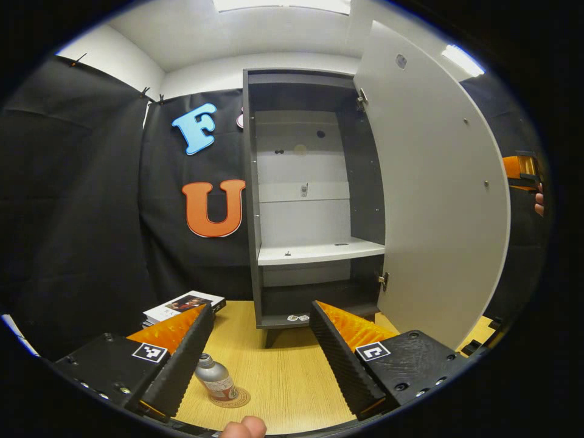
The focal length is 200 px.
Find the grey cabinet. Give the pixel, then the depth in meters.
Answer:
[313,201], 0.701 meters

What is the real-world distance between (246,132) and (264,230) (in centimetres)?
38.8

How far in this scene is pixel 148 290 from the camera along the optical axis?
0.697 metres

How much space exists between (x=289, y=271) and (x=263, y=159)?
0.473 metres

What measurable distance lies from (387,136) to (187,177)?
0.856 metres

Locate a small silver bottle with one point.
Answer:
[214,378]

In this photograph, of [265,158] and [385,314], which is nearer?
[385,314]

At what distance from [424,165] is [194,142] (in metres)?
1.002

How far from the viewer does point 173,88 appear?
2.990 feet

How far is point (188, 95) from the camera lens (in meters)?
0.869

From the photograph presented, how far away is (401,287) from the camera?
0.385 meters

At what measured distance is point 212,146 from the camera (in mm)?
870

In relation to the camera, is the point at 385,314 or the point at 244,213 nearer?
the point at 385,314

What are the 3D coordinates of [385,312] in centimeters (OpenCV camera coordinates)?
(26.1, 27.9, 42.4)

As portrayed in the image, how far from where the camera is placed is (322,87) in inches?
18.75

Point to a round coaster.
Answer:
(235, 403)

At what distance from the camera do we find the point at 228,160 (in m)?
0.871

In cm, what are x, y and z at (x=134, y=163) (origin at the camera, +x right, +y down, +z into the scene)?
(-77.5, -32.0, 69.7)

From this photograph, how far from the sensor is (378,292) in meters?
0.484

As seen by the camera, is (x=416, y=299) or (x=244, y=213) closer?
(x=416, y=299)
